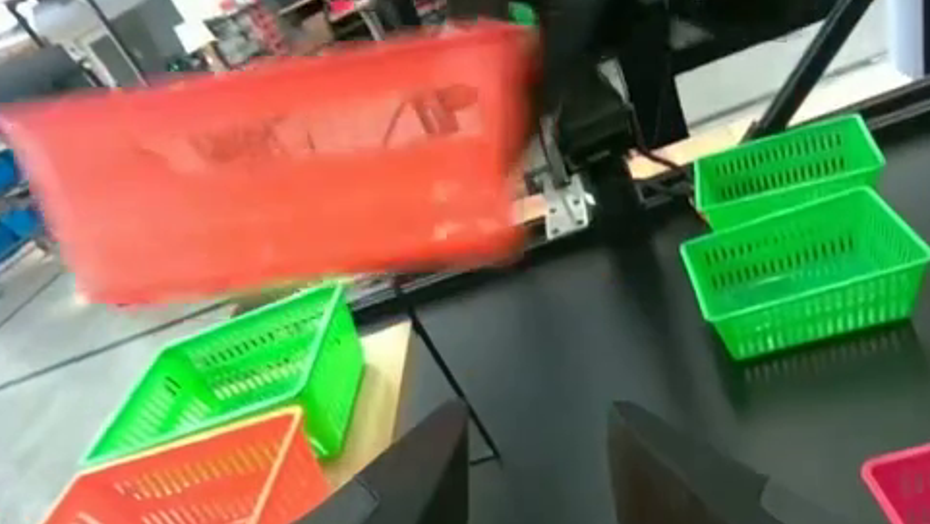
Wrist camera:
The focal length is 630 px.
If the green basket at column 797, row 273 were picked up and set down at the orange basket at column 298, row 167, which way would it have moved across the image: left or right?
left
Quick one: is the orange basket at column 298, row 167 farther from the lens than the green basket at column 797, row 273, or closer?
closer
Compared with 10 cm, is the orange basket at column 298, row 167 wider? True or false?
false
